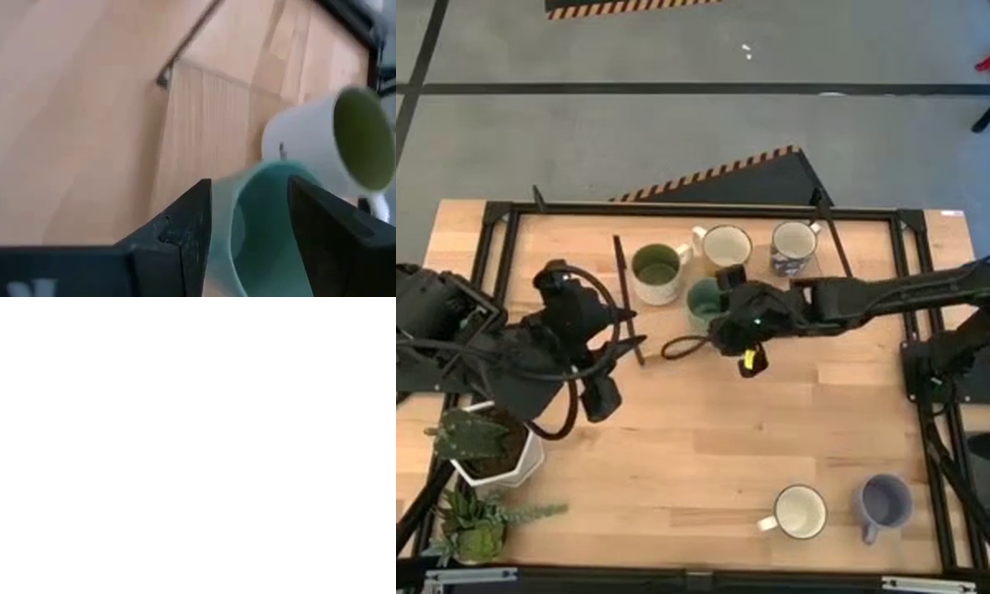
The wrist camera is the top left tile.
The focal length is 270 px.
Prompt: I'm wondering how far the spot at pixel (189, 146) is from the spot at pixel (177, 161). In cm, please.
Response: Around 1.9 centimeters.

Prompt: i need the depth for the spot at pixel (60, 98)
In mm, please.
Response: Around 244 millimeters.

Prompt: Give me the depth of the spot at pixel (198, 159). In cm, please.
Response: Around 24.4 centimeters.

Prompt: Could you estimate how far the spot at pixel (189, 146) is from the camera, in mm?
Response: Around 244 millimeters.

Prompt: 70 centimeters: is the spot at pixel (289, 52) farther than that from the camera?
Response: No.

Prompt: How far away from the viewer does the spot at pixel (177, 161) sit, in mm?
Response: Around 236 millimeters.

